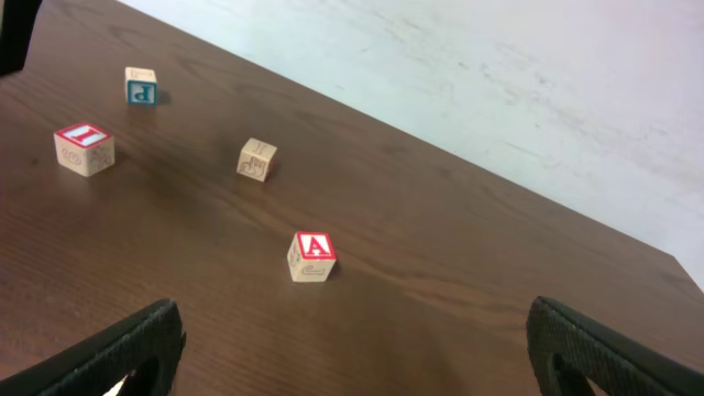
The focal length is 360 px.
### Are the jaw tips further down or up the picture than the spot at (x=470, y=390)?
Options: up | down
up

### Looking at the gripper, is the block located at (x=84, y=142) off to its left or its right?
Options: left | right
left

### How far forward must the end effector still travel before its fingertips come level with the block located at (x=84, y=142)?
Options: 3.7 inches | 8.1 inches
8.1 inches

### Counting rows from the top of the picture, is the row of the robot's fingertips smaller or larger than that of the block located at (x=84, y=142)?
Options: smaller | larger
larger

